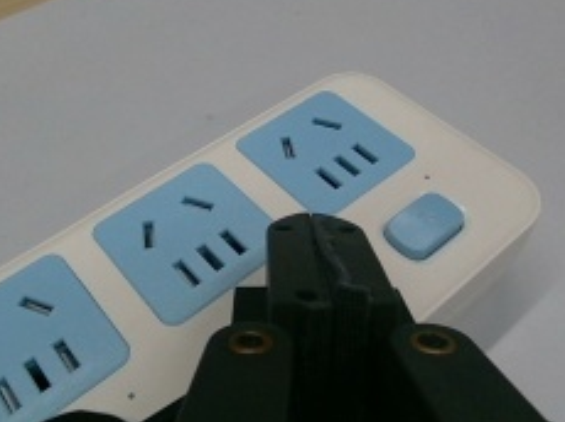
If I add a logo on one half, which half keeps it off the blue button at (423,224), left or right?
left

In an upside-down mirrored copy of this picture, flipped only top to bottom, which half holds the strip: right or left?
right

If this photo were flipped left to right, which half would the strip appear in, right or left?
left

